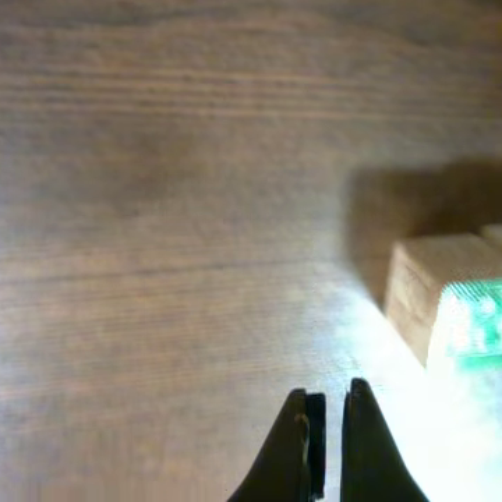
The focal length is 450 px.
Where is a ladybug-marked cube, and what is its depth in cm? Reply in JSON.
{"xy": [460, 290], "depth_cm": 11.9}
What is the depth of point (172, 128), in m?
0.111
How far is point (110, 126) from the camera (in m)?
0.107
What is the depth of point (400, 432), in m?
0.184
